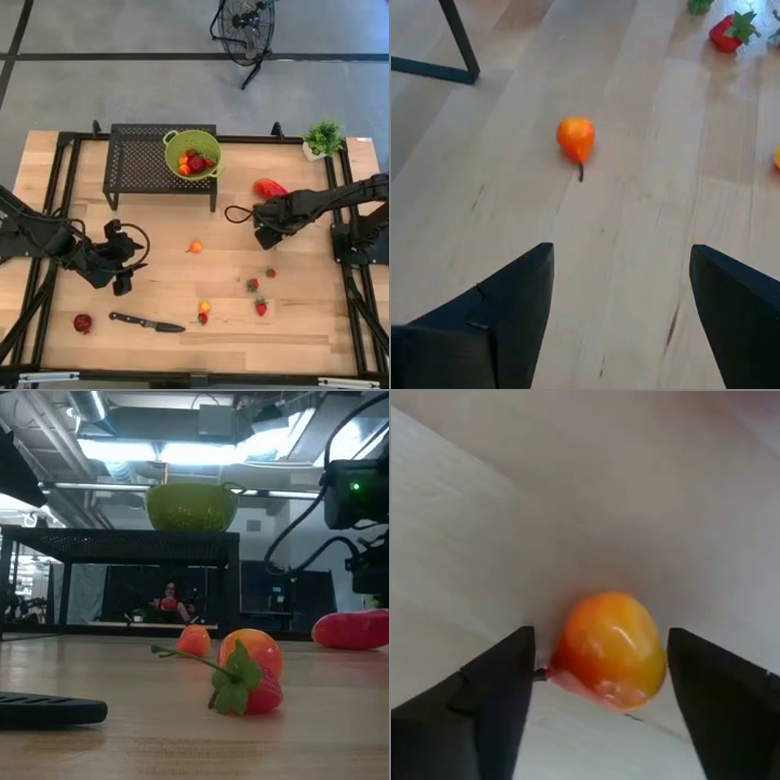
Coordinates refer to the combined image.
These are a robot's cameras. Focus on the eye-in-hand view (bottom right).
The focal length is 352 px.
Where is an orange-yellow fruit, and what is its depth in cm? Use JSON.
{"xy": [611, 648], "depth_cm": 9.0}
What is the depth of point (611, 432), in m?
0.10
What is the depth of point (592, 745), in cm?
12.5
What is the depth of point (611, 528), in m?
0.10
